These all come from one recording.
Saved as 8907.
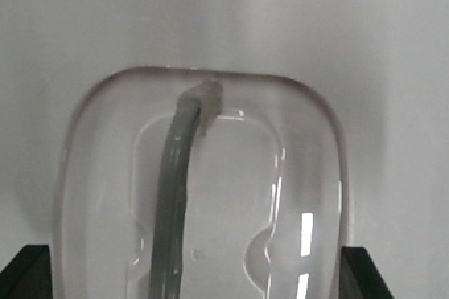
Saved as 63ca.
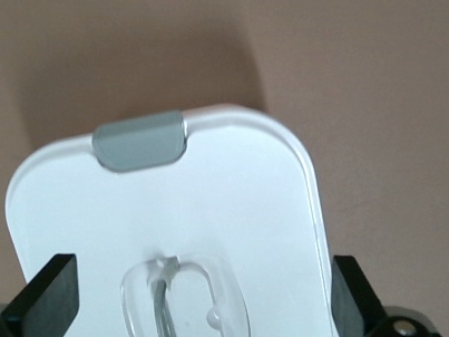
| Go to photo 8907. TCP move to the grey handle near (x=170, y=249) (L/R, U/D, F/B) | left 8 millimeters, up 7 millimeters, forward 5 millimeters |
